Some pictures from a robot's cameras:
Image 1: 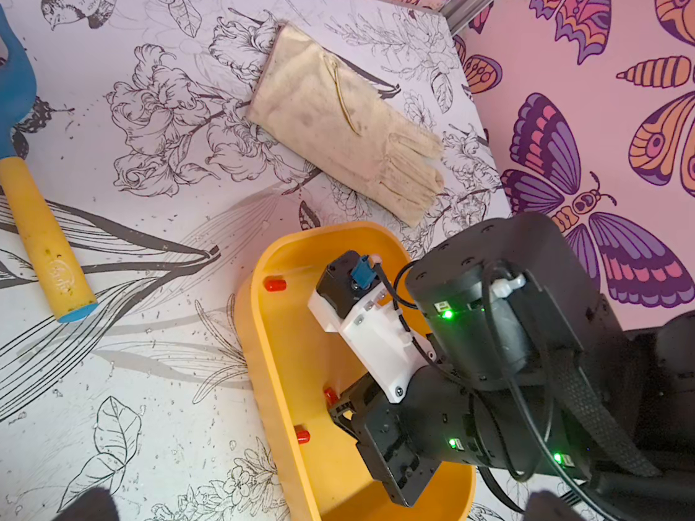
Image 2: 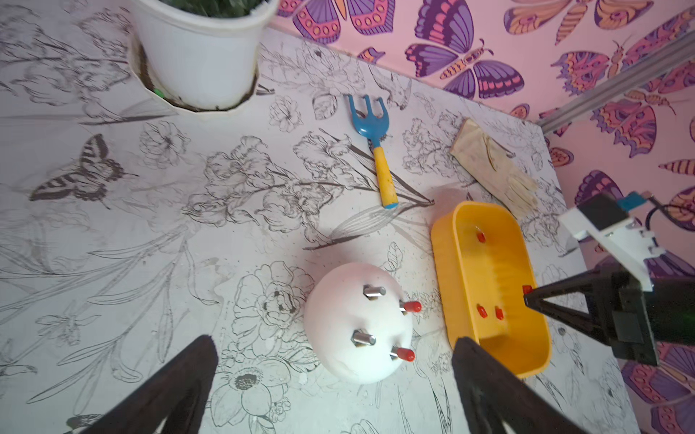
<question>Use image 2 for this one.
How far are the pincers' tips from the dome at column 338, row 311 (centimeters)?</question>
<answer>15.1 cm</answer>
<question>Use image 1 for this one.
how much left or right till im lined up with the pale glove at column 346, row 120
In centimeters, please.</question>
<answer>right by 2.7 cm</answer>
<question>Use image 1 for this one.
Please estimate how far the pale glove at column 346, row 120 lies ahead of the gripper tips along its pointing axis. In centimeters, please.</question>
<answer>42.3 cm</answer>
